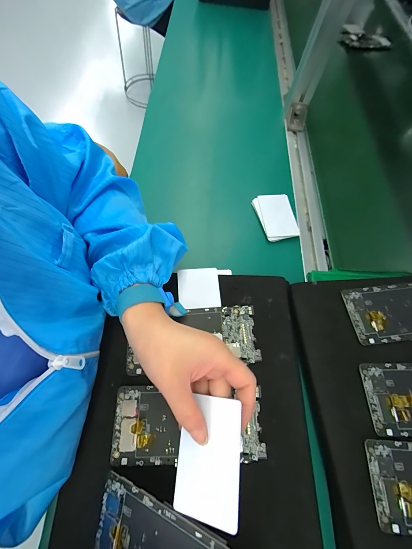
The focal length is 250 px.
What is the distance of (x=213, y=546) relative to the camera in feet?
0.605

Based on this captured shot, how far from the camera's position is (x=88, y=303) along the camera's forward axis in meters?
0.245

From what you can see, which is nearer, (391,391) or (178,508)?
(178,508)

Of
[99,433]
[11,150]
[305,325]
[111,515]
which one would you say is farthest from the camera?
[305,325]

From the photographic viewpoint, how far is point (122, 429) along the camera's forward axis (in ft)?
0.861

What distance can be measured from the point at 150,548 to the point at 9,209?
0.960ft

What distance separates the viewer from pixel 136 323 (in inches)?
8.62

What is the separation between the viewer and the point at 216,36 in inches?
30.04

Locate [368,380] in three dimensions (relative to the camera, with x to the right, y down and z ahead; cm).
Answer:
(18.6, 12.2, 28.8)

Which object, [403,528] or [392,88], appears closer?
[403,528]

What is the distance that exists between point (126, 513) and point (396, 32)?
1.256m

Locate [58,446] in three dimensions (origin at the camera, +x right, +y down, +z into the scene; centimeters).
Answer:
(-12.3, 14.4, 21.0)

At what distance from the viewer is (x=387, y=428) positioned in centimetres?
26.9

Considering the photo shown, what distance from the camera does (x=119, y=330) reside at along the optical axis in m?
0.309

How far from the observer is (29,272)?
0.624 ft

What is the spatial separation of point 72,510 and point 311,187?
0.567 meters

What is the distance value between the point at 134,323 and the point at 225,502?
154 mm

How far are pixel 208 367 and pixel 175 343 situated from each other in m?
0.034

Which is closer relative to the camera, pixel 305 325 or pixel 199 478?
pixel 199 478

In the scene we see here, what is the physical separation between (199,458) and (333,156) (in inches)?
22.58

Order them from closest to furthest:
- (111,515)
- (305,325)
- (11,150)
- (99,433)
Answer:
1. (11,150)
2. (111,515)
3. (99,433)
4. (305,325)

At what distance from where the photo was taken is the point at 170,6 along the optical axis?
1.211 metres

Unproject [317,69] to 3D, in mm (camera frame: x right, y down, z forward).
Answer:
(345, -634, 766)
